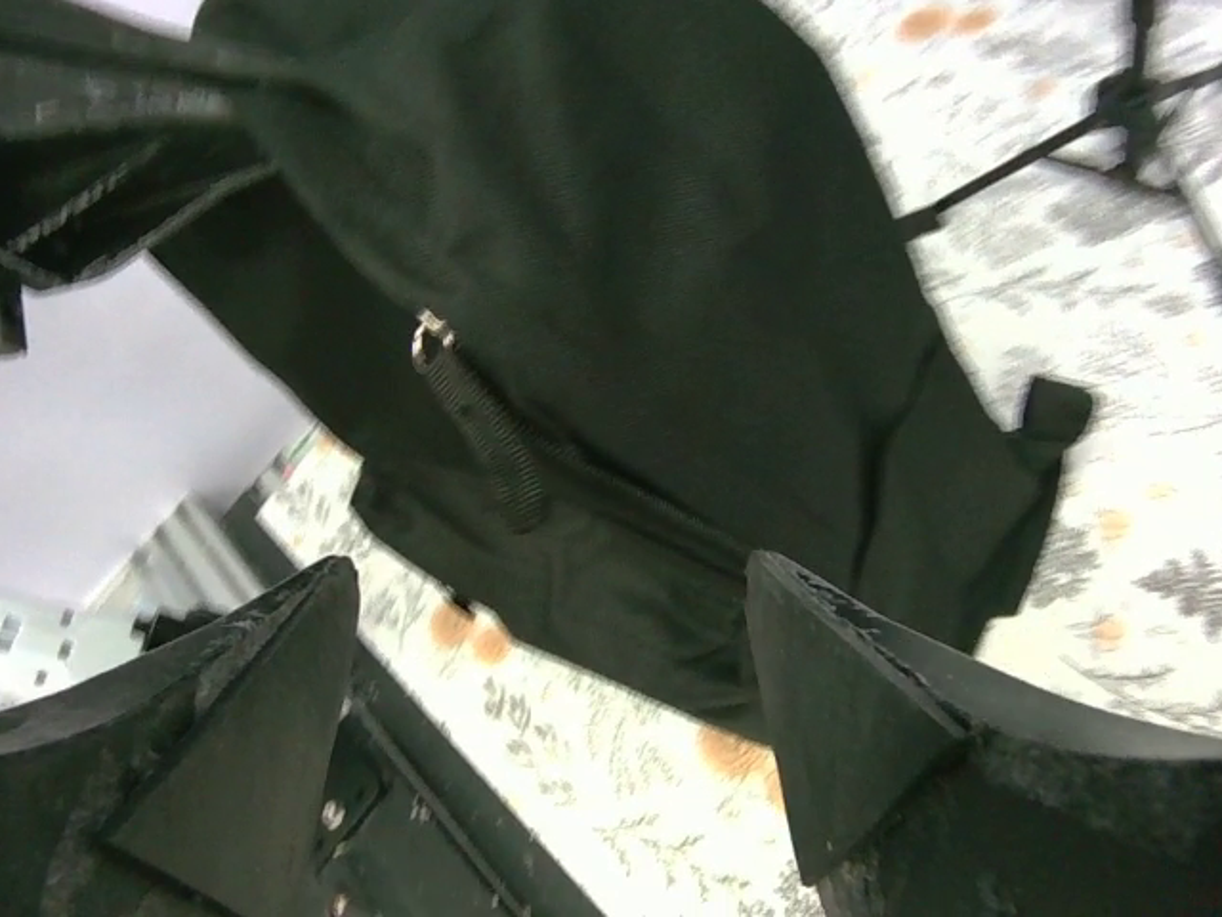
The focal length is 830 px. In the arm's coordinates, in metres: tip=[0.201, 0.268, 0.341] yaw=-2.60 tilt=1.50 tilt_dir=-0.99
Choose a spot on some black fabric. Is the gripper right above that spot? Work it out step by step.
Black fabric: at (577, 180)
Spot straight below the gripper: (873, 865)
Offset right in the picture ≈ 0.014 m (measured parallel to the ground, though from here the point appears left of the landing spot)
Offset up in the picture ≈ 0.087 m
Picture right, in the arm's axes = (cos(yaw), sin(yaw)) = (cos(-2.60), sin(-2.60)) = (-0.857, -0.516)
Picture up, in the arm's axes = (-sin(yaw), cos(yaw)) = (0.516, -0.857)
Move = offset right · picture right + offset up · picture up = 0.014 · (-0.857, -0.516) + 0.087 · (0.516, -0.857) = (0.033, -0.082) m
Goal = tip + move = (0.201, 0.268) + (0.033, -0.082) = (0.234, 0.186) m
Length of the move = √(0.033² + (-0.082)²) = 0.088 m
Lined up (within 0.02 m)? 0.088 ≥ 0.02, so no
